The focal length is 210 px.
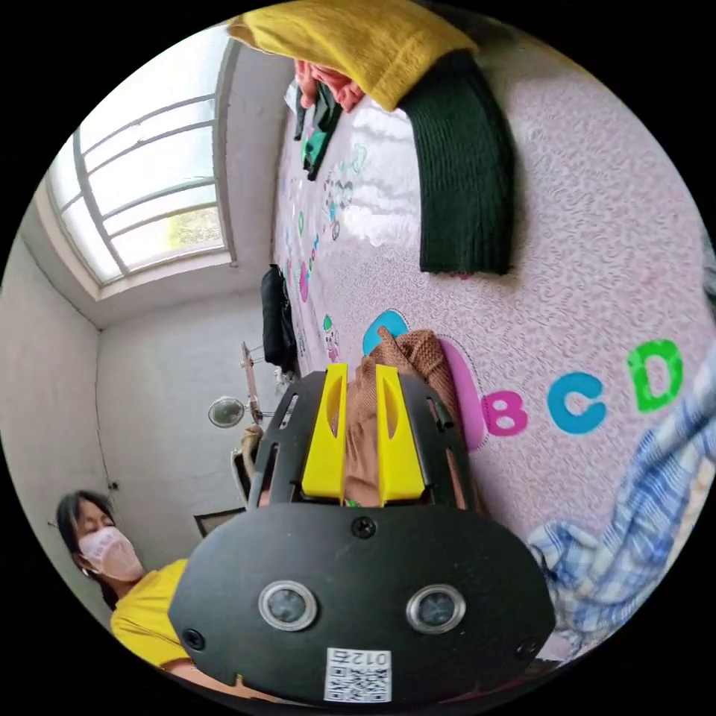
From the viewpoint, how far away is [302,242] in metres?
0.625

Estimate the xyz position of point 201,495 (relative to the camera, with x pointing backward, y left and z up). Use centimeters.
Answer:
(-145.9, 150.8, -127.9)

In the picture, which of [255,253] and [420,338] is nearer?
[420,338]

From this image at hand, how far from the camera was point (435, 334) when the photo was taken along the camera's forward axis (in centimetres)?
19.3

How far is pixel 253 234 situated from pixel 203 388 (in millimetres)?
1581

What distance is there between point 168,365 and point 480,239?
2.644 meters

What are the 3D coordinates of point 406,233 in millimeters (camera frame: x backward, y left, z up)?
(-195, -54, 139)

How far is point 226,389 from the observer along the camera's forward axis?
1.881 metres

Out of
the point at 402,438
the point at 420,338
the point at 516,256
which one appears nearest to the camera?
the point at 402,438

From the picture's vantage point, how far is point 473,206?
0.106m

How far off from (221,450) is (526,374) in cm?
226.7

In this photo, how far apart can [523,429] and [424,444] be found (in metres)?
0.109

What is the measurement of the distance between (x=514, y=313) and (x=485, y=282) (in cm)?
3.2

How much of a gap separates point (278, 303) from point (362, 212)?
0.949 meters

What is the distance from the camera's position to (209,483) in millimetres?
1530

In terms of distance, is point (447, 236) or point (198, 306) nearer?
point (447, 236)

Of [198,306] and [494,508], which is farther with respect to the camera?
[198,306]

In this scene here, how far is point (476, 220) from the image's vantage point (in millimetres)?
108

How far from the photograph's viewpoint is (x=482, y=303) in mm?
138

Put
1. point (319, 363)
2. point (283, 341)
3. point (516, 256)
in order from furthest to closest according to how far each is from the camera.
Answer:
1. point (283, 341)
2. point (319, 363)
3. point (516, 256)

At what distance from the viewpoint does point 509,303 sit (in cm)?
11.8

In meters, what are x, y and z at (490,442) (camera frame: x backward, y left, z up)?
(-0.147, -0.112, -0.066)

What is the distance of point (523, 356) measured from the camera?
11.5 cm
